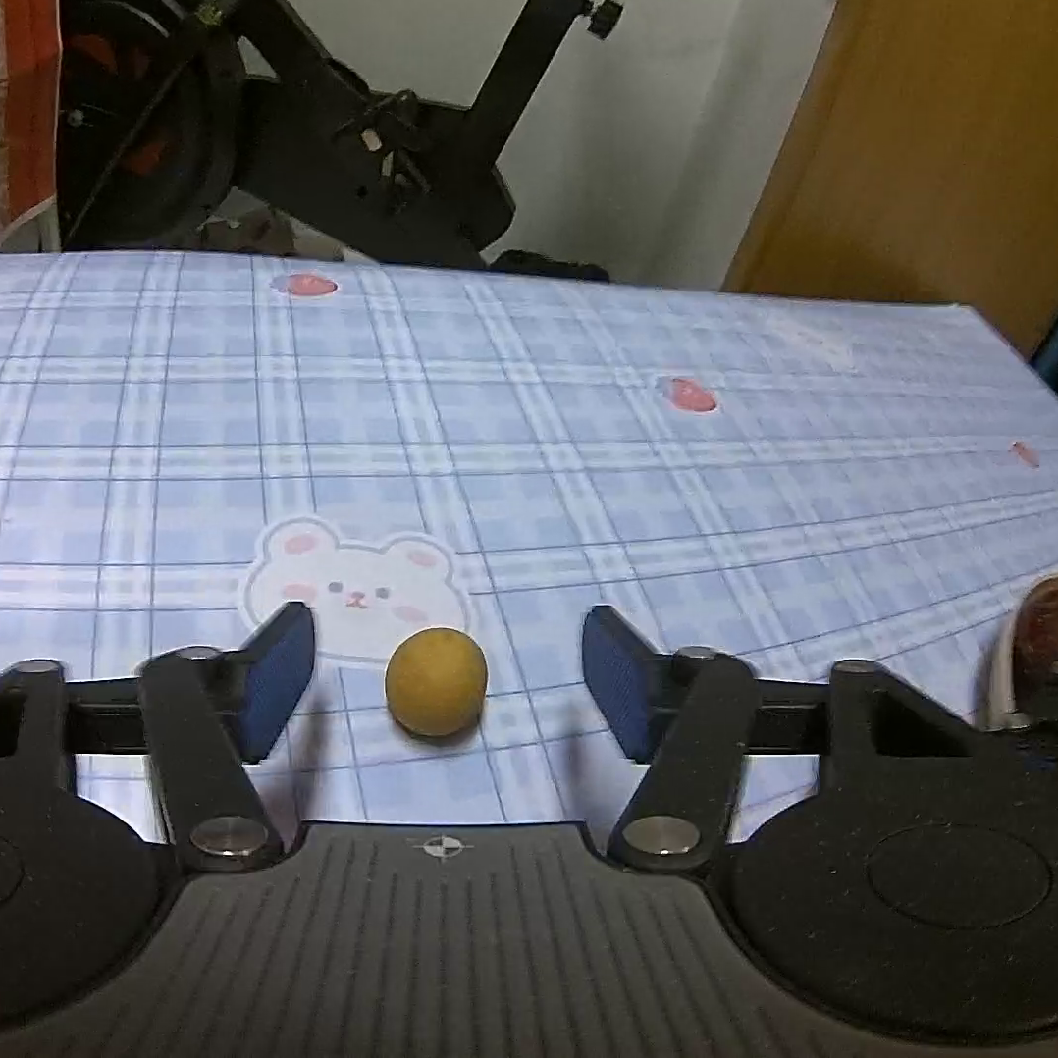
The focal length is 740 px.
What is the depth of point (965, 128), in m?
0.45
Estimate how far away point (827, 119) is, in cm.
48.9
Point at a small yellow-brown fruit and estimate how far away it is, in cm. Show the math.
Pixel: (437, 681)
Endpoints: (384, 686), (487, 686)
Apparent size = 487 - 384 = 103 px
Actual size ≈ 2.6 cm
Depth = focal length × actual size / apparent size = 740 × 2.6 / 103 = 18.7 cm
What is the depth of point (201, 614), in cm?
19.4
